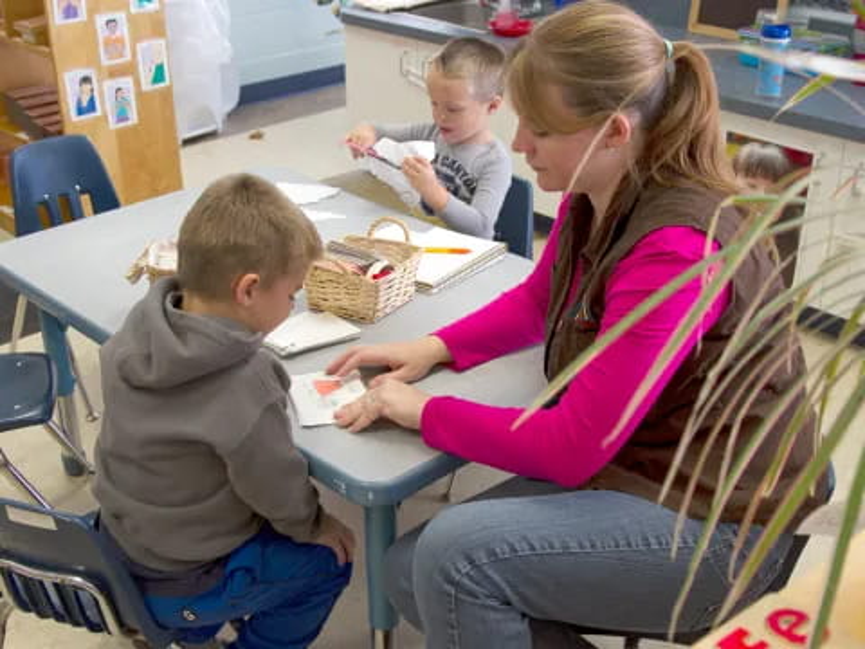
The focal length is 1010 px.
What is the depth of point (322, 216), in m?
2.23
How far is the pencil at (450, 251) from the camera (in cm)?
201.4
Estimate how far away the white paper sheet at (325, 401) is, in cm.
155.2
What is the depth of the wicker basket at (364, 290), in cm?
177.3
